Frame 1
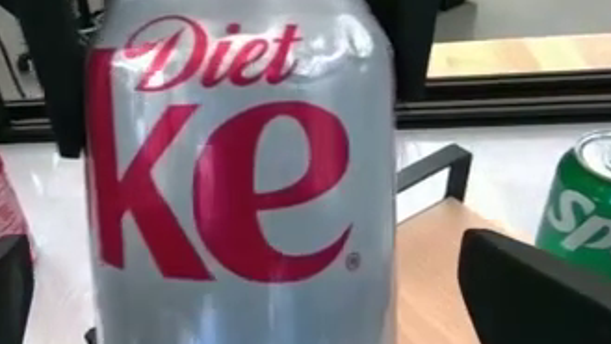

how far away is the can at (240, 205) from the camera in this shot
10.2 cm.
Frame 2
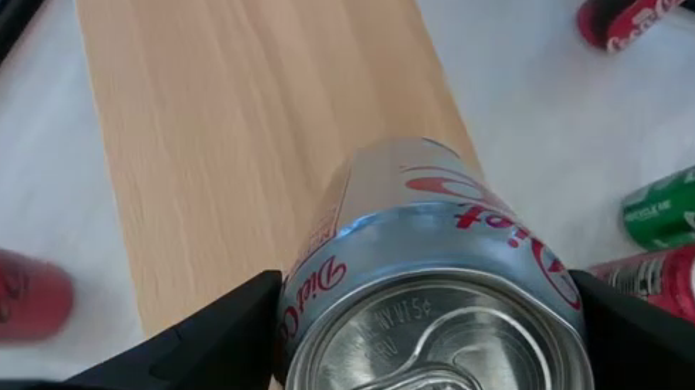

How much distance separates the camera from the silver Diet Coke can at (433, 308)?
7.8 cm.
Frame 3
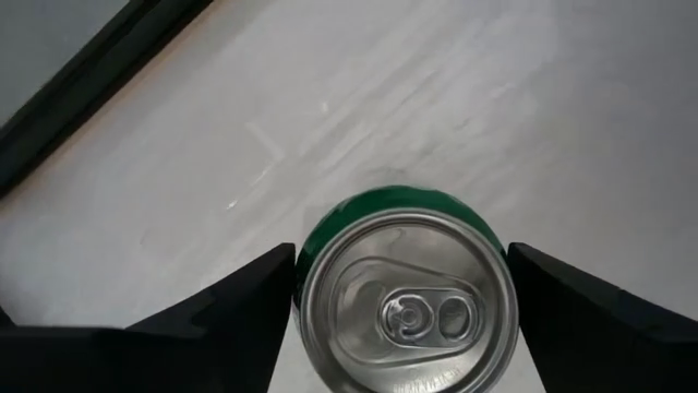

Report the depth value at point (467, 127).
20.3 cm.
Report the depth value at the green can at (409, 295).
9.0 cm.
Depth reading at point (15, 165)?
21.3 cm.
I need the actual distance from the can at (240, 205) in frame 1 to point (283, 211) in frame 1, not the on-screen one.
0.7 cm.
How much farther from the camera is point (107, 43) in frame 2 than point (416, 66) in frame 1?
12.6 cm.
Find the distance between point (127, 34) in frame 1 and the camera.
10.1 cm.
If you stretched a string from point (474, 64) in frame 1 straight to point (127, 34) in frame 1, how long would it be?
68.2 cm.
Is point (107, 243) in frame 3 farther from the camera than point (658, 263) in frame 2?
No.
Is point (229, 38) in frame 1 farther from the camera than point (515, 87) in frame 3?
No.
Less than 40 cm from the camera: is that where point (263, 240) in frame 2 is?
Yes.
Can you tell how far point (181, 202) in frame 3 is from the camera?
21.7 cm.
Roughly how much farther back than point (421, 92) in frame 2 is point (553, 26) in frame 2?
21.5 cm.
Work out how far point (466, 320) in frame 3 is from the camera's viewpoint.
8.8 cm.
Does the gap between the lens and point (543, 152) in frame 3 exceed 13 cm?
Yes.
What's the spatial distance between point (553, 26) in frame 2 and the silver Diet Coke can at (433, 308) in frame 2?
50.0 cm.
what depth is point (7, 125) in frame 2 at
38.4 cm.
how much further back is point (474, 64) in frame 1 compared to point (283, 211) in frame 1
63.5 cm.
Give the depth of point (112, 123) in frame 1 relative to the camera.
10.1 cm.
